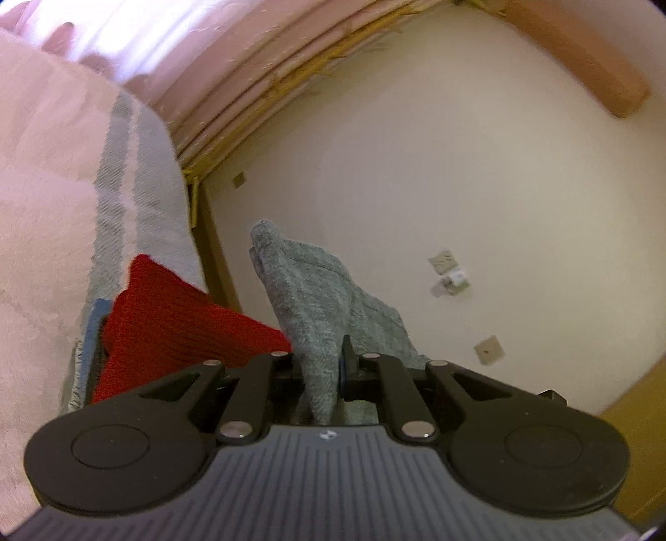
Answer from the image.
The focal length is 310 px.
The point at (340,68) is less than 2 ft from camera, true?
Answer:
No.
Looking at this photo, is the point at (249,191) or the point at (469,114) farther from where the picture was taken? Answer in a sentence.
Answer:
The point at (249,191) is more distant.
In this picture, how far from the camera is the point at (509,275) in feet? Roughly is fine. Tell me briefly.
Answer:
3 ft from the camera.
